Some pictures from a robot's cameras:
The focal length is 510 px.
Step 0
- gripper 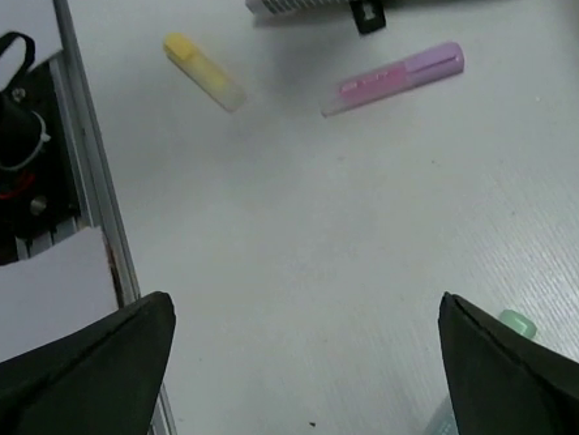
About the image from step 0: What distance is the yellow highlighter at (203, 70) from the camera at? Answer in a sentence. I'd estimate 49 cm.
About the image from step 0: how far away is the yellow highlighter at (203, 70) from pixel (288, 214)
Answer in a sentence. It's about 17 cm.
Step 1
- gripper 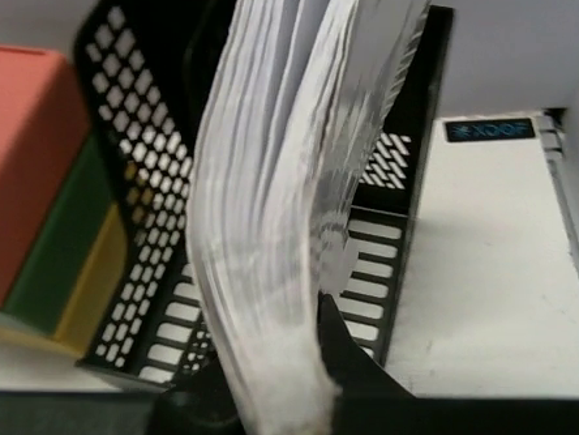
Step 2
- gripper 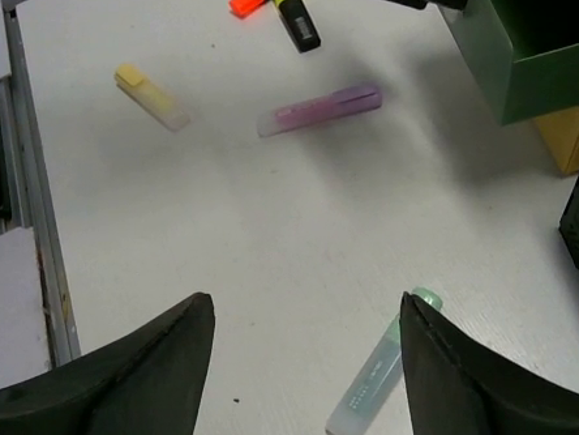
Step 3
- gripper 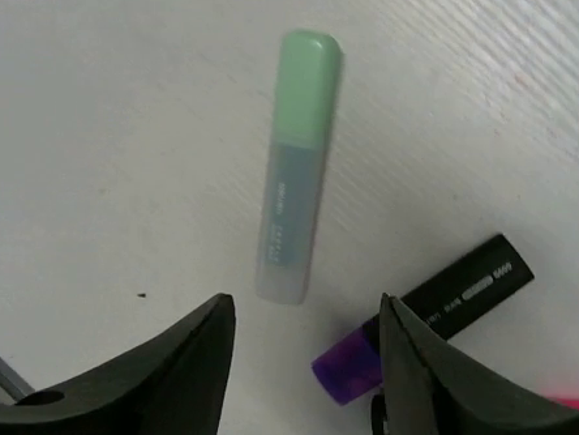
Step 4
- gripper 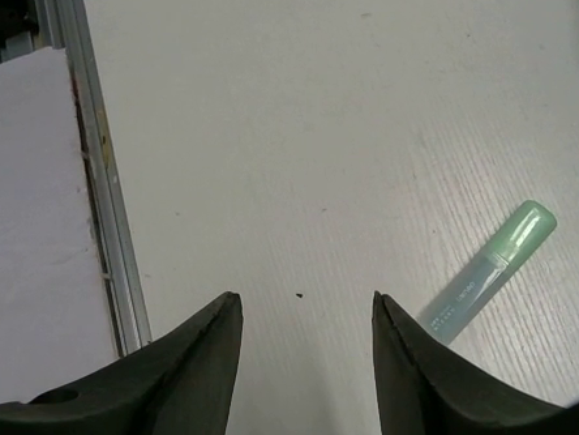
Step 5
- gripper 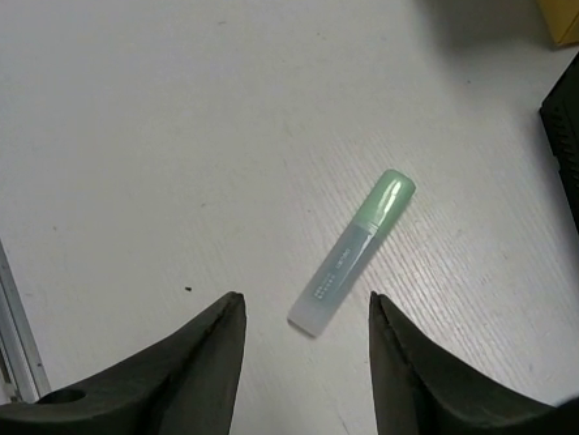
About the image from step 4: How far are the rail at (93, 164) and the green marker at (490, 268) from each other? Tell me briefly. About 29 cm apart.
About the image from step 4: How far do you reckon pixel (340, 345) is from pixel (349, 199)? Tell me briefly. ~9 cm
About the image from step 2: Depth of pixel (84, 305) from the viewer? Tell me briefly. Estimated at 44 cm.
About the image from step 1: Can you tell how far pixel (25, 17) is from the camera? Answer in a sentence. Its depth is about 55 cm.
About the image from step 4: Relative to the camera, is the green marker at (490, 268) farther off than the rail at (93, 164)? No.
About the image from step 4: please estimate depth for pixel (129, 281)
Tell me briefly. Roughly 36 cm.
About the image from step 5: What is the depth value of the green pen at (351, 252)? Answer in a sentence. The camera is 32 cm from the green pen at (351, 252).
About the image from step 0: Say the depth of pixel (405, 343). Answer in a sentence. It's 34 cm away.
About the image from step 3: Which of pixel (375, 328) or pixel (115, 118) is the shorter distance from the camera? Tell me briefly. Closer: pixel (375, 328)
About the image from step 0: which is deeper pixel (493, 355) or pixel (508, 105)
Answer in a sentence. Pixel (508, 105) is the more distant one.
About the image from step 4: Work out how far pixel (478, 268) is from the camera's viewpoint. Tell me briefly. Maybe 29 cm.
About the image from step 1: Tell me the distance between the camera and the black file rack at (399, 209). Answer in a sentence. It's roughly 56 cm from the lens.
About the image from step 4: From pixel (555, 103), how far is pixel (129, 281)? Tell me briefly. roughly 31 cm
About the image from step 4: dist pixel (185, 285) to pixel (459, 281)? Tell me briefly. Close to 18 cm.
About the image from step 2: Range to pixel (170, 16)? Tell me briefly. Around 63 cm.
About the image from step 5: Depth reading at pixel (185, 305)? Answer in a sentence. I'd estimate 33 cm.
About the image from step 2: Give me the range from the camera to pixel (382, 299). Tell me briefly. 38 cm.
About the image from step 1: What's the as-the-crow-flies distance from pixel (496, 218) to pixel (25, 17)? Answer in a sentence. My estimate is 54 cm.
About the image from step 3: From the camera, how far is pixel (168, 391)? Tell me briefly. 9 cm, roughly.
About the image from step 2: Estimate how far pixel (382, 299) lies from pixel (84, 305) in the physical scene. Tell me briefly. Somewhere around 25 cm.
